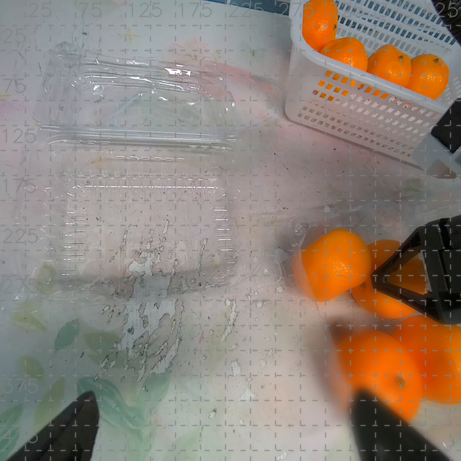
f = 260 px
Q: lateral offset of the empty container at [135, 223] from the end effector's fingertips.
left by 4 inches
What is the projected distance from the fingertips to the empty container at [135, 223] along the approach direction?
about 8 inches
